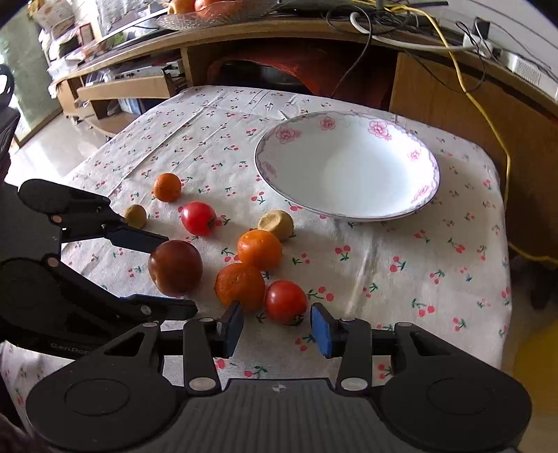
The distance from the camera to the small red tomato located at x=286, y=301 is 15.9 cm.
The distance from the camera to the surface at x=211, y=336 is 9.1 cm.
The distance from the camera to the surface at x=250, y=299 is 16.7 cm.
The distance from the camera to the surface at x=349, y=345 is 7.6 cm.
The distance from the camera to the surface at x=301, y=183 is 24.6 cm.
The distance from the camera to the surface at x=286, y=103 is 35.5 cm.
